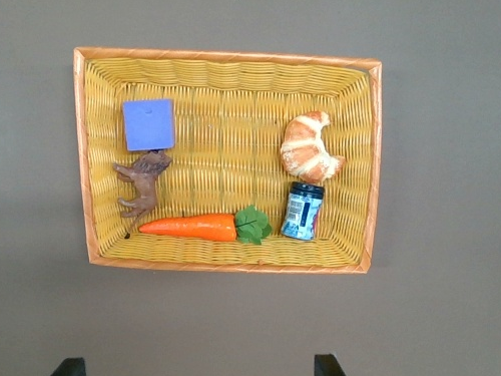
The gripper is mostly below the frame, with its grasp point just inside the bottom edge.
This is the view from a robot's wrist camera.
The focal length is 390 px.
* **the tray at [83, 158] horizontal offset from tool tip:** 17.1 cm to the left
* **the tray at [83, 158] height off gripper centerline, wrist view:** 9.9 cm up
* **depth to the tray at [83, 158]:** 49.7 cm
